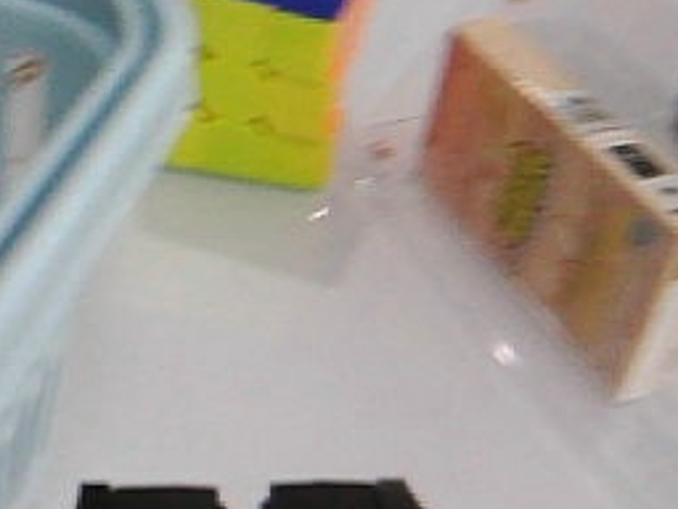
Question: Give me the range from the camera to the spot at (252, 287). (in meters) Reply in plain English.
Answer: Looking through the camera, the spot at (252, 287) is about 0.539 m away.

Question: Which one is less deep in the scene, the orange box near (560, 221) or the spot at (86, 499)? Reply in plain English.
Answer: Comparing the orange box near (560, 221) with the spot at (86, 499), the nearer to the camera is the spot at (86, 499).

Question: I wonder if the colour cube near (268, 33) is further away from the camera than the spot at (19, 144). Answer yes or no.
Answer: yes

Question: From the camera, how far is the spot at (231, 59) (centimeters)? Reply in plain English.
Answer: From the viewpoint of this photo, the spot at (231, 59) is 55.6 cm away.

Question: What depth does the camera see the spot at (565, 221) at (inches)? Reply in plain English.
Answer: The spot at (565, 221) has a depth from the camera of 20.3 in.

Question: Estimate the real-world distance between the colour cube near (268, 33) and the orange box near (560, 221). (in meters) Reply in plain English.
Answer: The estimated distance from the orange box near (560, 221) to the colour cube near (268, 33) is 0.143 m.

